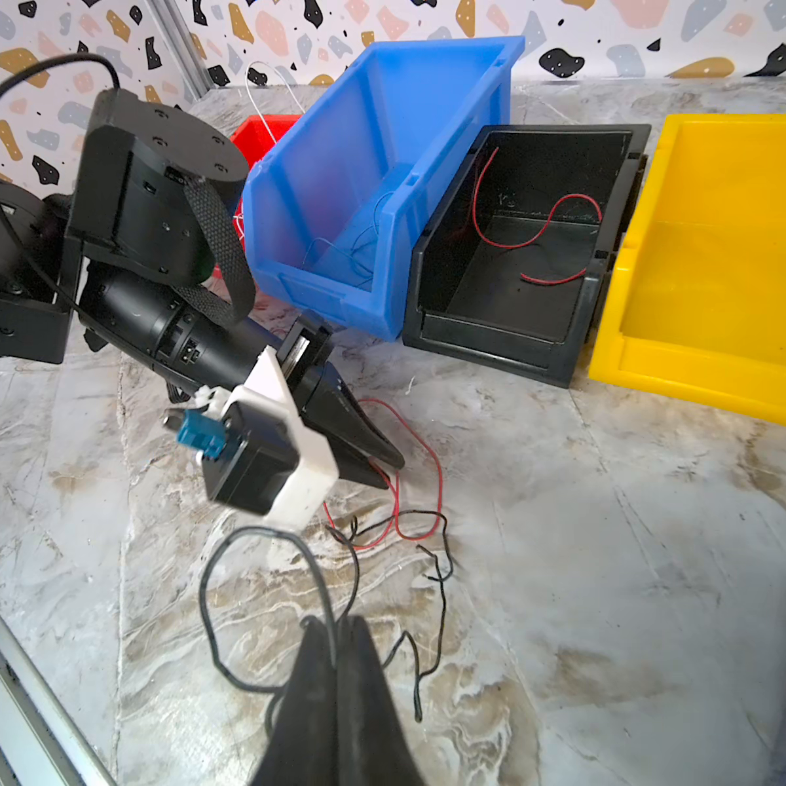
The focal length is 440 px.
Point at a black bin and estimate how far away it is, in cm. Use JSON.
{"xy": [559, 162], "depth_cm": 34.8}
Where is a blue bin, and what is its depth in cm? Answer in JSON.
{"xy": [345, 189], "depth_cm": 45.5}
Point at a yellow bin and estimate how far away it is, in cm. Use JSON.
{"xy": [764, 301], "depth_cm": 29.7}
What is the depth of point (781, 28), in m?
0.404
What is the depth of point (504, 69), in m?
0.340
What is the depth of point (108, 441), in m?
0.421
